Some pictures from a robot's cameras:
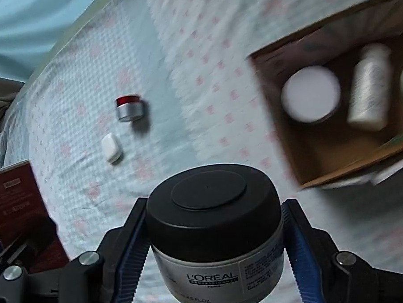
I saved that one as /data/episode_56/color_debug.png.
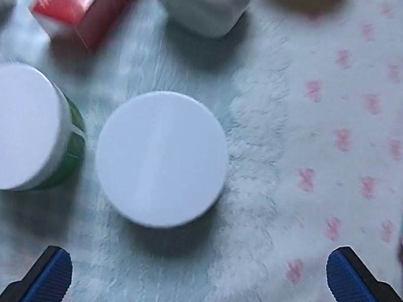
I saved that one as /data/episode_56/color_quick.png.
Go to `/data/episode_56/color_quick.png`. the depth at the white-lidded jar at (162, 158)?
15.2 cm
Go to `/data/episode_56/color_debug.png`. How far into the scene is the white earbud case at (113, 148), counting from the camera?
53.1 cm
